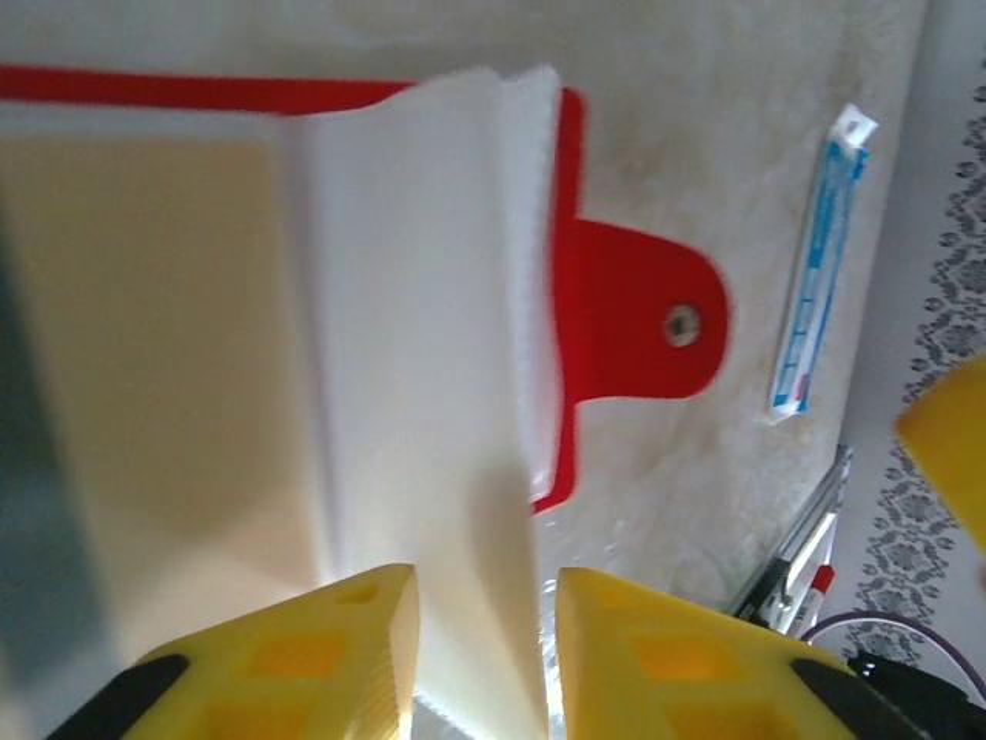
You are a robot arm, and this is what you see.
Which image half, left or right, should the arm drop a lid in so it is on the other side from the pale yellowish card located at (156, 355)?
right
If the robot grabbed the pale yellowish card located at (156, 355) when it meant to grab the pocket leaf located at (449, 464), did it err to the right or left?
left
